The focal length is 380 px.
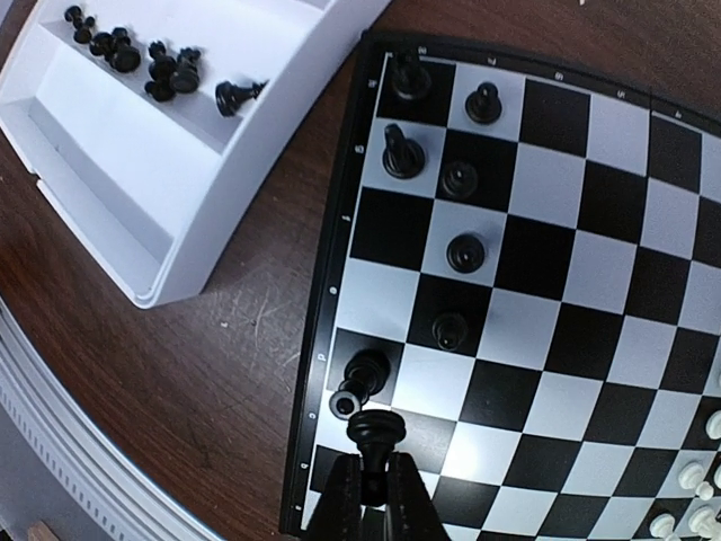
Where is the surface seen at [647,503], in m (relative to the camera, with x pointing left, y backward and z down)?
(-0.154, -0.142, 0.129)

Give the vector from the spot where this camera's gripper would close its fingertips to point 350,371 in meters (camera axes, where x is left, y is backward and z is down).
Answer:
(0.008, -0.068, -0.010)

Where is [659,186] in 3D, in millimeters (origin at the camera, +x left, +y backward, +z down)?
(-133, -135, -37)

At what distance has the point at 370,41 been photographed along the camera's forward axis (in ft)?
0.52

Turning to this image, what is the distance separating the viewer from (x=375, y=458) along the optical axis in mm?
87

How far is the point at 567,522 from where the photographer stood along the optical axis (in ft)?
0.50

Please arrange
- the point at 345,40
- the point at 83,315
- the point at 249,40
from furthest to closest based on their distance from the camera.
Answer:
the point at 83,315 → the point at 249,40 → the point at 345,40

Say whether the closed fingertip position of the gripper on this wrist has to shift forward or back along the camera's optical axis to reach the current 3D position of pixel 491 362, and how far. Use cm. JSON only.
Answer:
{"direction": "forward", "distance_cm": 6.5}

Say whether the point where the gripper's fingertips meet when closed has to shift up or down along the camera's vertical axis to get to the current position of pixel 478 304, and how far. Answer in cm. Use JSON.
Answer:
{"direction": "up", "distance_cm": 3.9}

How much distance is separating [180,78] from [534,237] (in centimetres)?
19.9

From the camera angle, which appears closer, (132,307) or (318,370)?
(318,370)

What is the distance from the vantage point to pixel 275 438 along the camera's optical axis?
0.20m

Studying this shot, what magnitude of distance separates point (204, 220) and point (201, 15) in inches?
5.61

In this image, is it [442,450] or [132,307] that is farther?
[132,307]

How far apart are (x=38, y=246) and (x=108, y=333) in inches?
4.54

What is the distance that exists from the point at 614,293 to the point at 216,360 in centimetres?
20.8

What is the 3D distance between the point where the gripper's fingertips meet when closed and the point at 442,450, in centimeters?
8.5

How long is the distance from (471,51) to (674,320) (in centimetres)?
15.6

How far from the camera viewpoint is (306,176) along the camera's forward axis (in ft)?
0.61

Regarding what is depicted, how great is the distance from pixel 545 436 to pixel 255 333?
156mm

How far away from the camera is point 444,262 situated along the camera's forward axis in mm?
158

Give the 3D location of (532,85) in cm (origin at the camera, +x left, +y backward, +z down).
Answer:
(-7.3, -14.5, -8.1)

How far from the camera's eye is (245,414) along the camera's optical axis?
0.665 feet

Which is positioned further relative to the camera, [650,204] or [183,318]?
[183,318]

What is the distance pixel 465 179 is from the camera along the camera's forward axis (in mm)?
148

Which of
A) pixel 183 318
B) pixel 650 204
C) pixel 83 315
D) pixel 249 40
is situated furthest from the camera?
pixel 83 315

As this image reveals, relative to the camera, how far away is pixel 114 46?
19.2 centimetres
